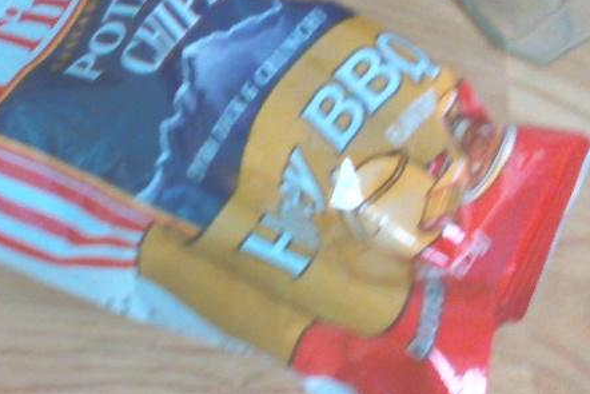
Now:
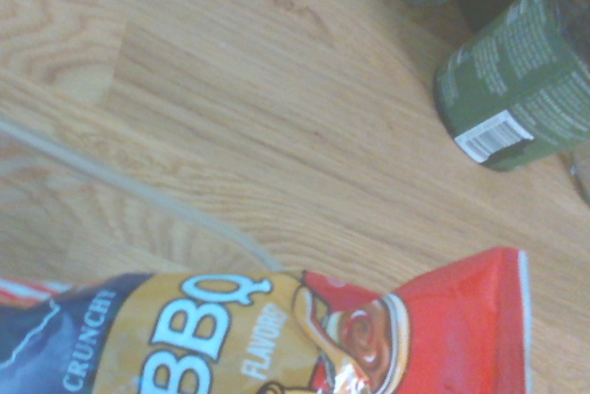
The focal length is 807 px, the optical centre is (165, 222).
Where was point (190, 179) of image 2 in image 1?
out of view
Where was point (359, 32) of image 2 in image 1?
out of view
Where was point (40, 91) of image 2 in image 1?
out of view
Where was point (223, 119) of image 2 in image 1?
out of view
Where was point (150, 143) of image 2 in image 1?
out of view
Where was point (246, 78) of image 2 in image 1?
out of view
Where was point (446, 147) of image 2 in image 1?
out of view
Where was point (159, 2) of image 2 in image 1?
out of view
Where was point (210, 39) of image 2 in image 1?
out of view
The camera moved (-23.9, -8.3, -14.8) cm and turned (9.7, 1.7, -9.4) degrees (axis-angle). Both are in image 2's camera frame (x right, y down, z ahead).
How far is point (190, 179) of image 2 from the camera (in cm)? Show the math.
Same point in image 1: out of view, so can't triangulate
Estimated depth ~ 32.8 cm
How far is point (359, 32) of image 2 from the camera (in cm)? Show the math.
Same point in image 1: out of view, so can't triangulate
Estimated depth ~ 42.1 cm
